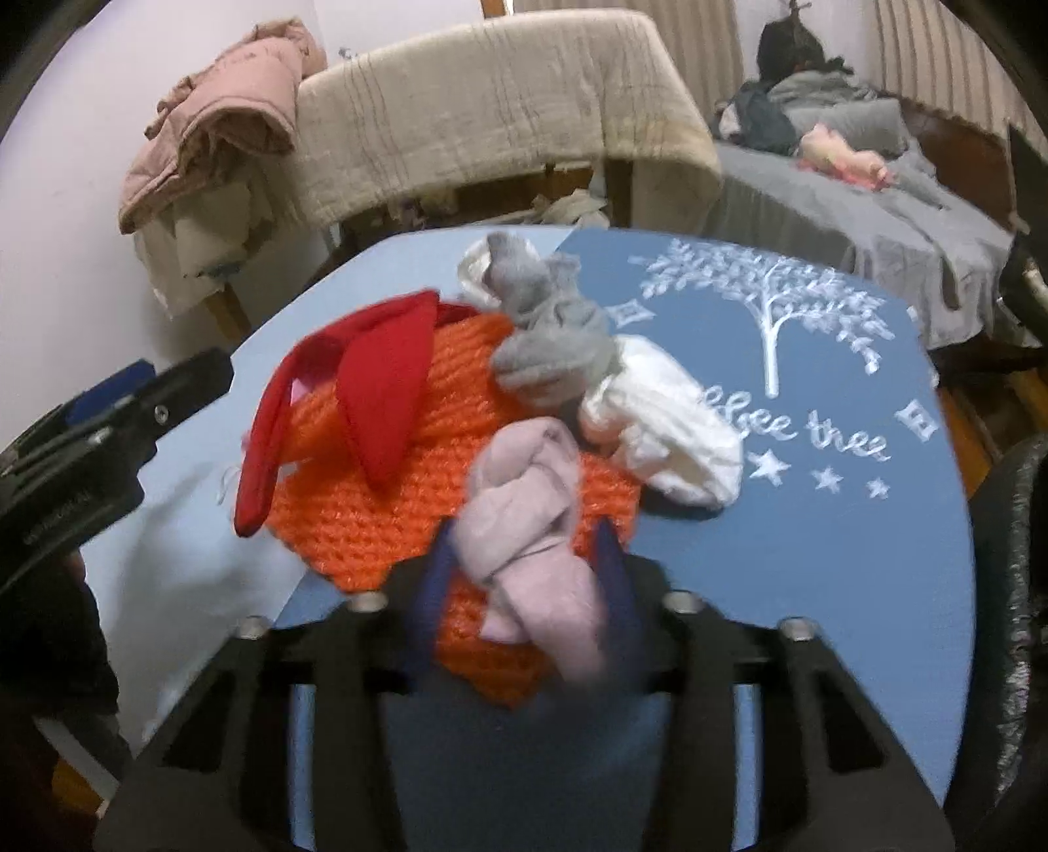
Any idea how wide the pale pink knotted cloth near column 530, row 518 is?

Approx. 3.1 centimeters.

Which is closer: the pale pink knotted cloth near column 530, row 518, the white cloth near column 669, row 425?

The pale pink knotted cloth.

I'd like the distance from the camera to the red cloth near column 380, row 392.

Approx. 13.2 centimeters.

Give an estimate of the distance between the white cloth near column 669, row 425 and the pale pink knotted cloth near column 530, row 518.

Approx. 5.5 centimeters.

